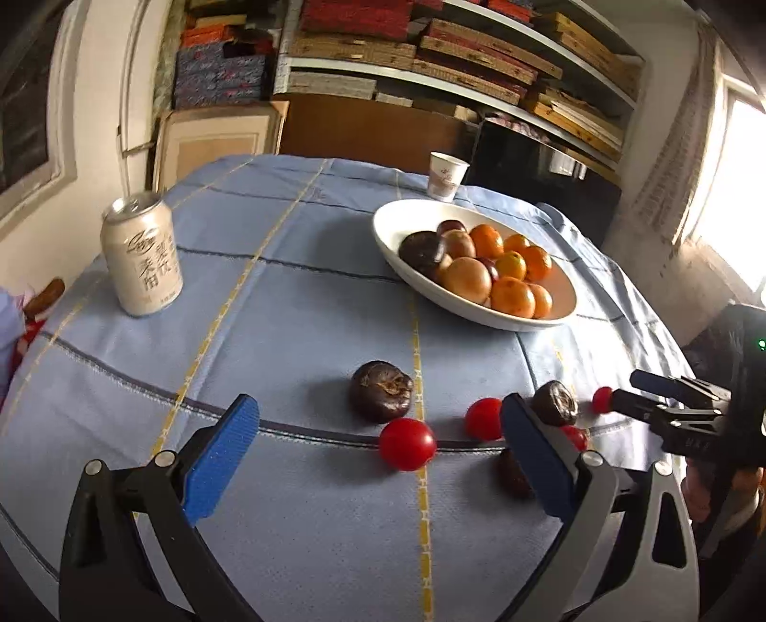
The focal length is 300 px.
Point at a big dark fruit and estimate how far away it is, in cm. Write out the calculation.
Location: (381, 389)
Opposite edges: (350, 388), (411, 396)
Apparent span = sqrt((411 - 350)**2 + (396 - 388)**2) = 62 px
Physical span ~ 3.8 cm
Distance from the camera = focal length * physical span / apparent span = 300 * 3.8 / 62 = 18.4 cm
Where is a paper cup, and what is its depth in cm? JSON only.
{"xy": [448, 171], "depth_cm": 48.5}
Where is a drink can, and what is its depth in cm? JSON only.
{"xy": [137, 227], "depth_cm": 15.0}
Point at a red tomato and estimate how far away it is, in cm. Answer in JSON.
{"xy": [408, 443], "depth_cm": 14.4}
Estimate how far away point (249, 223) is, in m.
0.324
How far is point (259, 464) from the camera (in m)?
0.140
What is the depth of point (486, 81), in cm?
97.1
